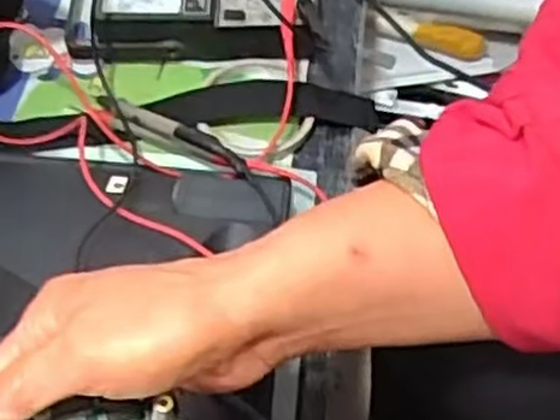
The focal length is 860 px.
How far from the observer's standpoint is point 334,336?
35.1 cm

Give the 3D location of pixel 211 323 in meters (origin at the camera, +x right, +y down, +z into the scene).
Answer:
(-0.026, 0.041, 0.324)

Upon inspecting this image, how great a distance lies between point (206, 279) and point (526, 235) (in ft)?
0.40

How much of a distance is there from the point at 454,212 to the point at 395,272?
3.3 centimetres

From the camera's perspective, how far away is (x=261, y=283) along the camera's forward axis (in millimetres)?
330

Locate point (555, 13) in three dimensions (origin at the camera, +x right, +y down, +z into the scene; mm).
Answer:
(111, -80, 352)

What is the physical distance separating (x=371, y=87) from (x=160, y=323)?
0.57 m

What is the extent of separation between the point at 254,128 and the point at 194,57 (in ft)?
0.25

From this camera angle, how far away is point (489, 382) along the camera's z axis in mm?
433

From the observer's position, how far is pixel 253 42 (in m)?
0.62

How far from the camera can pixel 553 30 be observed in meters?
0.35

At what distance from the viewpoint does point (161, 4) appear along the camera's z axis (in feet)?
2.02

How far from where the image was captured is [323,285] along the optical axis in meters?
0.34

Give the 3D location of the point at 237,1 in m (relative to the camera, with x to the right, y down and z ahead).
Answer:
(-0.031, -0.152, 0.617)

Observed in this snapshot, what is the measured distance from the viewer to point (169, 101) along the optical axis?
61.4cm

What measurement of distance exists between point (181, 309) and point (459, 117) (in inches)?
5.53

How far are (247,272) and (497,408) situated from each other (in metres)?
0.17

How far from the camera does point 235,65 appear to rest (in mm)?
631
